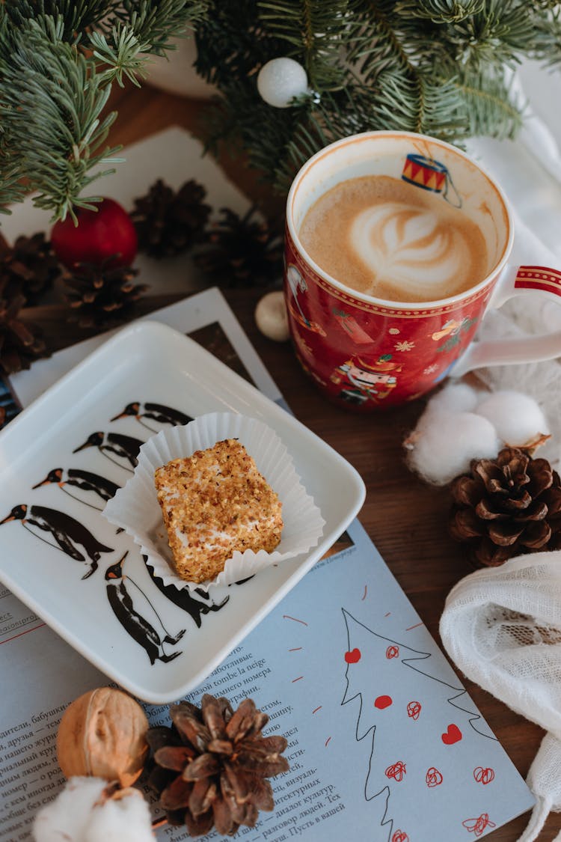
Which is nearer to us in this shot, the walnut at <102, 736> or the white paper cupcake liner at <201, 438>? The walnut.
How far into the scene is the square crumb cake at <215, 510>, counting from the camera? Around 36 cm.
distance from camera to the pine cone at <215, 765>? Around 32 cm.
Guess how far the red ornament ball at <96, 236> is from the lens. Around 43 cm.
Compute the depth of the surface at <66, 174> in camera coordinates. Around 33 cm.
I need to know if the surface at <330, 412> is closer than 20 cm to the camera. No.
